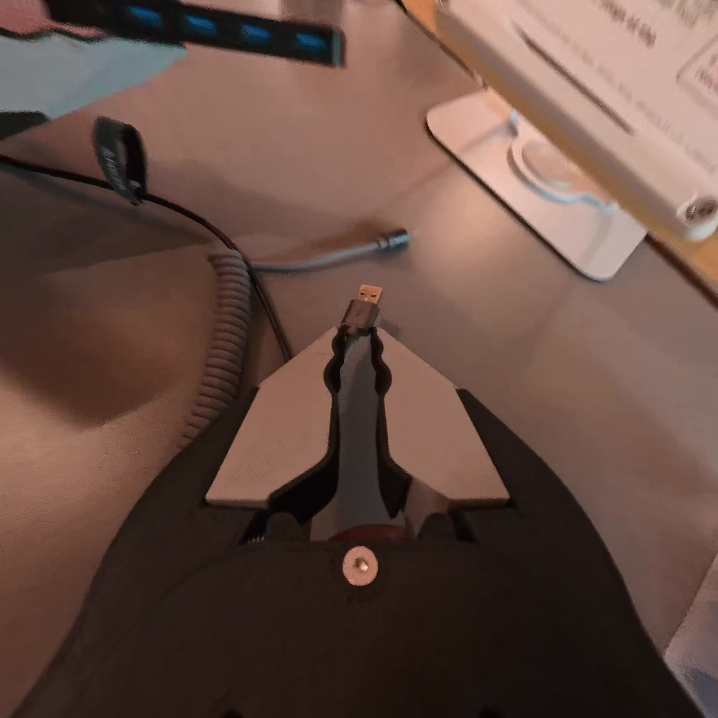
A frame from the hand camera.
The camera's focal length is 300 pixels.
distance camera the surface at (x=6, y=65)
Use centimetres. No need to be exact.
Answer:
11 cm
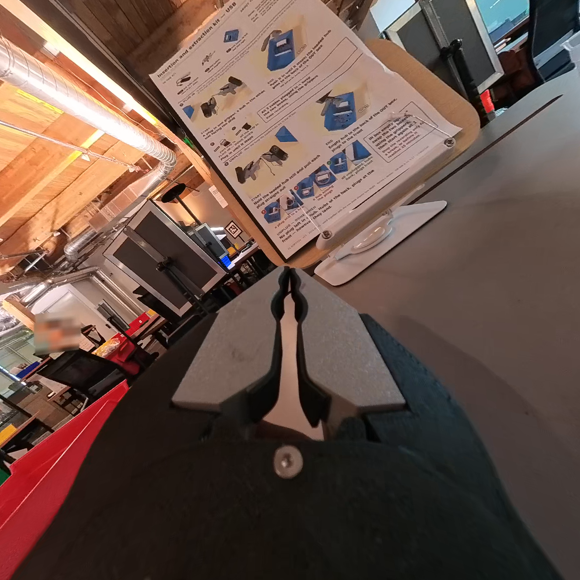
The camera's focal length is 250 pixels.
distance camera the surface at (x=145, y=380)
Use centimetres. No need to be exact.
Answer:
7 cm
